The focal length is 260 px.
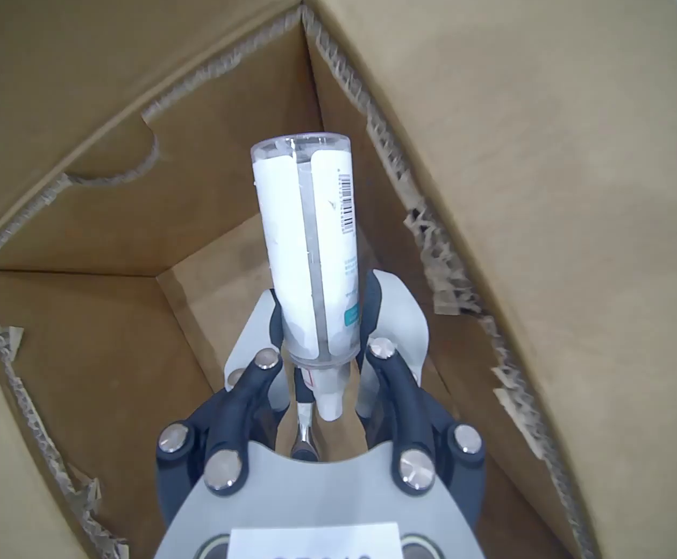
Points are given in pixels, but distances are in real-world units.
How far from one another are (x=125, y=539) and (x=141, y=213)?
0.669 feet

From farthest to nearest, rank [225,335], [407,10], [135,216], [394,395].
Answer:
1. [225,335]
2. [135,216]
3. [407,10]
4. [394,395]

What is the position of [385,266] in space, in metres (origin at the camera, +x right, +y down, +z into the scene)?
(0.040, -0.009, 0.229)

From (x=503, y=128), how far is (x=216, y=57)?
4.87 inches

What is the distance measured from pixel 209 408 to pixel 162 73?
0.446 ft

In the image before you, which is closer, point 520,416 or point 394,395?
point 394,395

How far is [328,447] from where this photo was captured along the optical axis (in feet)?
0.836

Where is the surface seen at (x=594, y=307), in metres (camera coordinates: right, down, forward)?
(0.092, 0.010, 0.090)

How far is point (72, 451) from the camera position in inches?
5.45

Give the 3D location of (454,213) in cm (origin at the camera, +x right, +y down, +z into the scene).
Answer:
(4.2, -2.3, 9.5)

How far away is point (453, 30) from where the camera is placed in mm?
94

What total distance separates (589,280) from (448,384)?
0.169 metres

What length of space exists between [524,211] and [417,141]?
0.046m

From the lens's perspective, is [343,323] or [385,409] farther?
[343,323]

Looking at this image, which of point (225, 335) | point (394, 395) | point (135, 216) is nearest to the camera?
point (394, 395)

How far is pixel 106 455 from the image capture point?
155 millimetres

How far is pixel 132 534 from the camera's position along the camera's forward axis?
0.471 feet

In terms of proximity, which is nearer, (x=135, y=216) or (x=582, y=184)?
(x=582, y=184)

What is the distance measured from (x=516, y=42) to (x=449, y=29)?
2.6 centimetres

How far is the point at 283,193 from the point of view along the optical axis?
8.8 centimetres

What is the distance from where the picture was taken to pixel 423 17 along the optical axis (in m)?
0.095

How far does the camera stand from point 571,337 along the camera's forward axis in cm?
9.1

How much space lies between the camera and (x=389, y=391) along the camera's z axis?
0.077 metres
